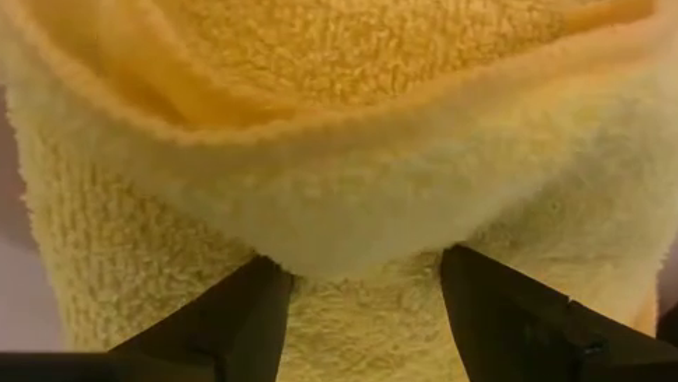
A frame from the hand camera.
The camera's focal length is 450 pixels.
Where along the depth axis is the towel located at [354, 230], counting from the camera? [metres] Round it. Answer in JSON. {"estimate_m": 0.09}
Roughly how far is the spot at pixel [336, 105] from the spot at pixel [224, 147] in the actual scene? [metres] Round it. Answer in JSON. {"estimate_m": 0.02}
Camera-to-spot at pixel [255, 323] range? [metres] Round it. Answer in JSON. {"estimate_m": 0.07}
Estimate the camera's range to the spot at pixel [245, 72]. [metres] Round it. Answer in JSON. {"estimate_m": 0.08}
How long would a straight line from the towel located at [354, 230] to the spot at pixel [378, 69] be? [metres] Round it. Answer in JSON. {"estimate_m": 0.03}
